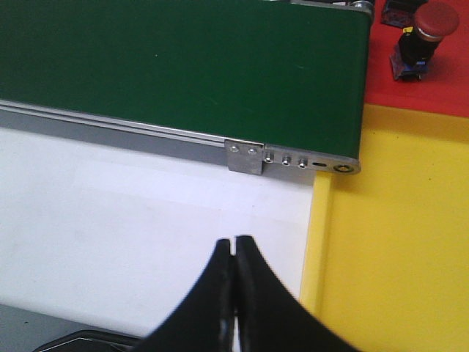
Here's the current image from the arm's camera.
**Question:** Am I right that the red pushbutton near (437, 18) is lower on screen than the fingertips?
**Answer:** No.

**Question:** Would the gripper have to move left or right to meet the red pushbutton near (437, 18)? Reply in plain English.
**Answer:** With the gripper as reference, the red pushbutton near (437, 18) sits to the right.

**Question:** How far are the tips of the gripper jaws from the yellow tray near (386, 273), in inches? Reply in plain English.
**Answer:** Measured from the fingertips, the yellow tray near (386, 273) is 9.6 inches away.

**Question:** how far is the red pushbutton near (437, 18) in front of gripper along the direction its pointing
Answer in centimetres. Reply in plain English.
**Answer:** Depth-wise, along the approach, the red pushbutton near (437, 18) lies in front of the fingers by 23.8 centimetres.

